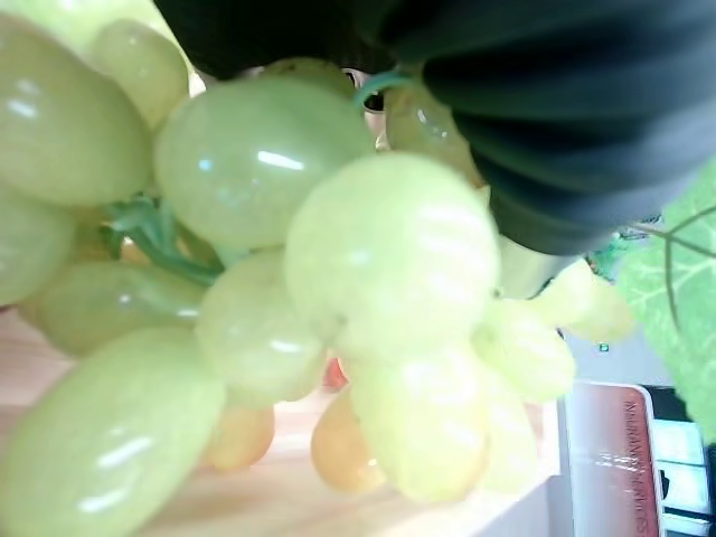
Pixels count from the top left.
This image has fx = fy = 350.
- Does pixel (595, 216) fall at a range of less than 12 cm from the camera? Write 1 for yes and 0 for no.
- 1
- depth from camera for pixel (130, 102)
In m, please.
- 0.069 m
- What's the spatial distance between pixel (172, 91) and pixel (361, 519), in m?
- 0.125 m
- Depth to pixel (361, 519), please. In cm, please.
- 10.4 cm
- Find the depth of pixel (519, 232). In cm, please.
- 7.4 cm
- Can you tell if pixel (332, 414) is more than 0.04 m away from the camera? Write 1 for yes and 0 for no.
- 1
